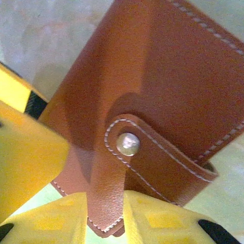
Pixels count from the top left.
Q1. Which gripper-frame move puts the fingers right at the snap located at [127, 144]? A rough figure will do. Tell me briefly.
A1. The move is 0.01 m to the right, 0.03 m up and 0.00 m forward.

